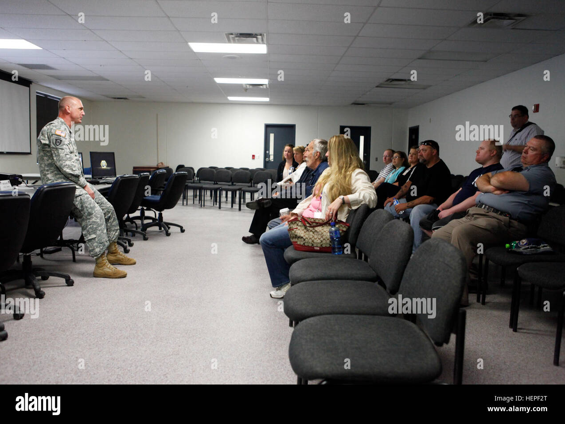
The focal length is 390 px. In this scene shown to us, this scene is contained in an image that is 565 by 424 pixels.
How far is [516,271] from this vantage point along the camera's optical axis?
245cm

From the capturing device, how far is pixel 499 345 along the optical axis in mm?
2291

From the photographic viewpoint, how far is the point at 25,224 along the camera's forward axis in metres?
2.43

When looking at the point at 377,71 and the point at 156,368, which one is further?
the point at 377,71

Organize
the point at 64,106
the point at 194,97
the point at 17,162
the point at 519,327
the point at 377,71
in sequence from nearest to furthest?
the point at 519,327, the point at 64,106, the point at 377,71, the point at 17,162, the point at 194,97

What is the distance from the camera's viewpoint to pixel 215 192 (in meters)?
9.25

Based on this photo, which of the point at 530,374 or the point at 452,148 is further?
the point at 452,148

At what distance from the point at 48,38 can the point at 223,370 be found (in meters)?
5.61

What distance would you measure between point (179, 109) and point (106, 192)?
721 centimetres

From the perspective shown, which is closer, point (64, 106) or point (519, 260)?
point (519, 260)

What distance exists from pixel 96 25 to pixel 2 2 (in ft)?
3.17

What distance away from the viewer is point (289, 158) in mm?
5926

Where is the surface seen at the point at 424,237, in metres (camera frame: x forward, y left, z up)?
(3.88, -1.40, -0.25)

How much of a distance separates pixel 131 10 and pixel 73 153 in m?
1.97

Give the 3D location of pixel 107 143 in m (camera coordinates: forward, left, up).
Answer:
(12.09, 5.40, 2.10)

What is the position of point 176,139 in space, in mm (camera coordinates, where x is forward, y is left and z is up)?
(11983, 3225, 2192)

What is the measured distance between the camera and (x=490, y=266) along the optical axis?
13.9 ft

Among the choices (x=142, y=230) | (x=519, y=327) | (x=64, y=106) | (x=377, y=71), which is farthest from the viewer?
(x=377, y=71)

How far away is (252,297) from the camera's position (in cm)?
304

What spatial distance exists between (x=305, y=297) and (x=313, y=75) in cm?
645

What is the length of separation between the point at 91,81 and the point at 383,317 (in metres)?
9.02

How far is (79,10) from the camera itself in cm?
441
